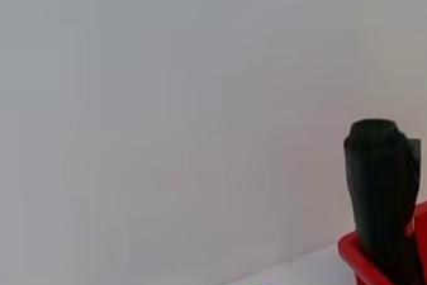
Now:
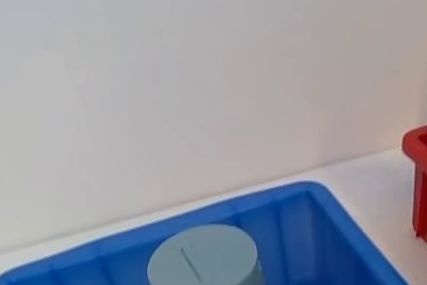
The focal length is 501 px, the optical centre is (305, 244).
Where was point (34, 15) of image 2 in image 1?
[32, 177]
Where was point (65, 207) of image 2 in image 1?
out of view
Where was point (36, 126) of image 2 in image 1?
[37, 258]
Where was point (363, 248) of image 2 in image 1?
out of view
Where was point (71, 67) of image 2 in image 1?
[63, 210]
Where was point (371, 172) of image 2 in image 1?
[329, 263]
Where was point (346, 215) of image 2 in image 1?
out of view
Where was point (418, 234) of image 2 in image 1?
out of view
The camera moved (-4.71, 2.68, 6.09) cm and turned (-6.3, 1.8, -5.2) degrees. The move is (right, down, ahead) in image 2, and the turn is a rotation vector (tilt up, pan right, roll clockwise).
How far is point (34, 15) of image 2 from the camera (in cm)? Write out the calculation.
Same point in image 1: (32, 177)
Lens distortion: small
Corrected for the turn = (32, 177) rotated by (6.3, -1.8, 5.2) degrees = (14, 92)
Disparity in y = 92 − 15 = 77 px
Pixels from centre = 92 − 244 = -152 px
Depth = (focal length × move down − pixels from centre × move ahead) ÷ disparity = (501 × 2.68 − (-152) × 6.09) ÷ 77 = (1342.68 − (-925.68)) ÷ 77 = 2268.36 ÷ 77 = 29.5 cm
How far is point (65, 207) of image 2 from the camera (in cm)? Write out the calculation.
Same point in image 1: out of view, so can't triangulate
Estimated depth ≈ 36.7 cm
